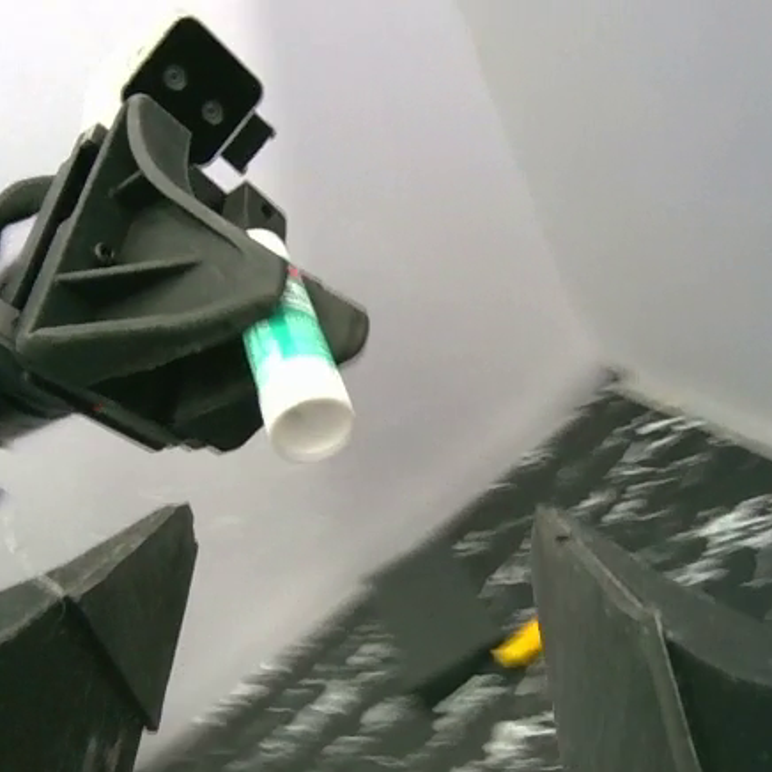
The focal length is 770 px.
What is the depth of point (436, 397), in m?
0.84
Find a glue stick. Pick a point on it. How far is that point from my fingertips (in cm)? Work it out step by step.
Where the fingertips would meet: pixel (357, 523), depth ≈ 14.9 cm
Glue stick: pixel (300, 385), depth ≈ 16.5 cm
Ahead = object depth - fingertip depth = 16.5 - 14.9 = 1.6 cm
Right of the fingertips ≈ -1.3 cm
Down from the fingertips ≈ -2.8 cm
Distance = √(ahead² + right² + down²) = √(1.6² + (-1.3)² + (-2.8)²) = 3.5 cm
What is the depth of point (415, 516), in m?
0.87
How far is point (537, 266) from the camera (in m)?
0.84
